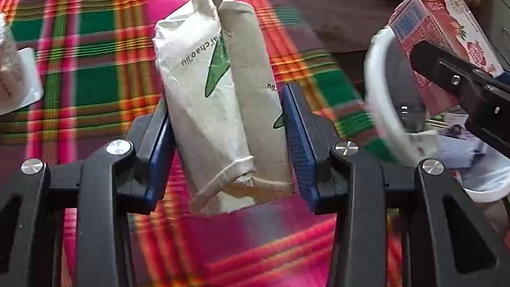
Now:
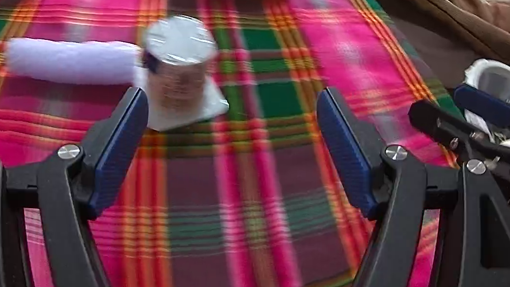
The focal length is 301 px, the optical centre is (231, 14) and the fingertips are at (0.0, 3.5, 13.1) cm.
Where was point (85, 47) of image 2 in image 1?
out of view
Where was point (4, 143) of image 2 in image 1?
out of view
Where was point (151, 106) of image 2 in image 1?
out of view
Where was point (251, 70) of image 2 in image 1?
[75, 56]
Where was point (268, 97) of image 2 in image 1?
[84, 83]
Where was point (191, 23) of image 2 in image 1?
out of view
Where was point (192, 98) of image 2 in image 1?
out of view
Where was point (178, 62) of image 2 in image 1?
out of view
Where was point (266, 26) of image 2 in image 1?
[107, 7]
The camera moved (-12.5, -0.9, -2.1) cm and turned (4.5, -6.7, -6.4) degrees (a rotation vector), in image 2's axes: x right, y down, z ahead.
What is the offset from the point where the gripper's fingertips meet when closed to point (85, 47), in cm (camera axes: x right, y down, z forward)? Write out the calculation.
Same point in image 1: out of view, so can't triangulate
Depth: about 20.8 cm
Right of the camera: about -11.1 cm
Down from the camera: about 2.5 cm
From the fingertips = (right, down, depth) - fingertips = (-11.1, 2.5, 20.8) - (0.0, 3.5, 13.1) = (-11.1, -1.0, 7.7) cm
Between the fingers? no
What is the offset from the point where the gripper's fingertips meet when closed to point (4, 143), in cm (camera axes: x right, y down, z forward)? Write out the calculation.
Same point in image 1: out of view, so can't triangulate
Depth: about 15.6 cm
Right of the camera: about -16.4 cm
Down from the camera: about 9.3 cm
From the fingertips = (right, down, depth) - fingertips = (-16.4, 9.3, 15.6) - (0.0, 3.5, 13.1) = (-16.4, 5.8, 2.5) cm
Between the fingers? no
